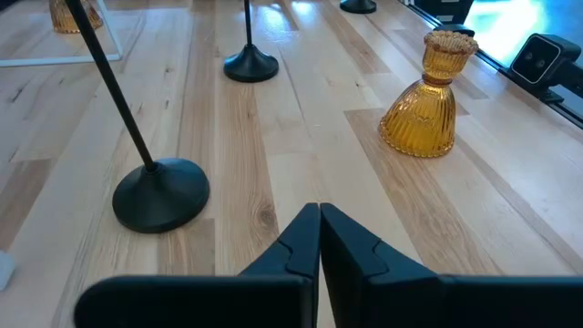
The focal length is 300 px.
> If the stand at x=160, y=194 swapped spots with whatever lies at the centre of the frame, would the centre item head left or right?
left
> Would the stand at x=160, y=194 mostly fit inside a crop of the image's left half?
yes
